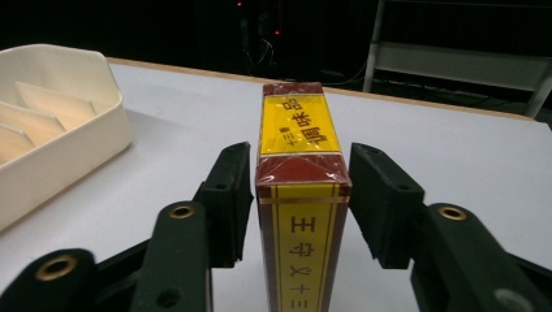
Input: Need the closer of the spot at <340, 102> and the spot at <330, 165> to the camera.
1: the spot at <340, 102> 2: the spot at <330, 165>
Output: 2
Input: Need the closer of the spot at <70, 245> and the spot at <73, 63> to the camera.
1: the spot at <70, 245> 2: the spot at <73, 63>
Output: 1
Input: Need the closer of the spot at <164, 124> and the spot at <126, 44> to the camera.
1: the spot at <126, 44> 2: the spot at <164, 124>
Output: 2
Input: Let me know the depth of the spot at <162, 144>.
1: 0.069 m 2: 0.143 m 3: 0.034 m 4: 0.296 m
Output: 4
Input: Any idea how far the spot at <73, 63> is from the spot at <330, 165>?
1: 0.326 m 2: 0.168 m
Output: 1
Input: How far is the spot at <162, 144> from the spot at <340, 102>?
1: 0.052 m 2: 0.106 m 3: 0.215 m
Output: 3
